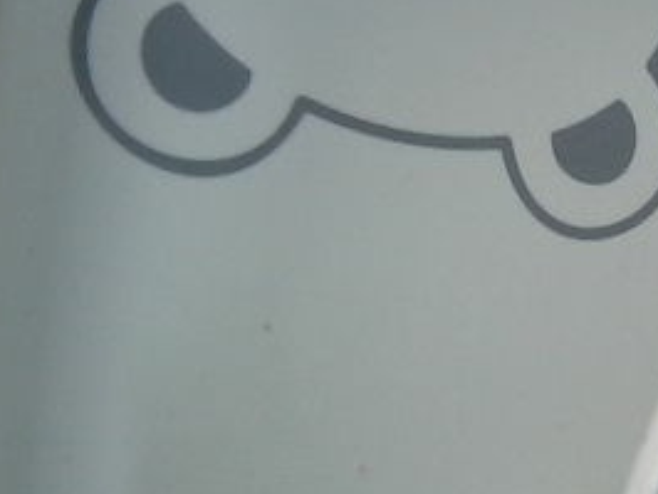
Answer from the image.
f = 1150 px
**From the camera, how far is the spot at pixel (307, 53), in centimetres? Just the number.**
19.0

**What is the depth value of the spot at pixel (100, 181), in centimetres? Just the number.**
18.3

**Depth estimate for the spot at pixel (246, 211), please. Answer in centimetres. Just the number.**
18.8

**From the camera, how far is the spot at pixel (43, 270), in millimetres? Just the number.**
181

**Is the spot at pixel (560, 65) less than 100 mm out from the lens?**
No

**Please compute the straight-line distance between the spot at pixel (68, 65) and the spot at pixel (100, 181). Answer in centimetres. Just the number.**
1.8

